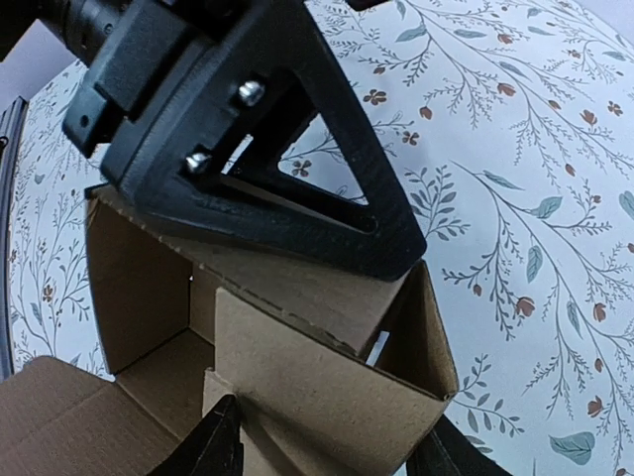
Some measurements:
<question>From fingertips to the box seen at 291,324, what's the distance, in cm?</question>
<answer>3.6 cm</answer>
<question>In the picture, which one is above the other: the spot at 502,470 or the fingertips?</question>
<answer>the fingertips</answer>
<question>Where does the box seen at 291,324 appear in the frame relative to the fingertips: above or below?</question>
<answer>above</answer>
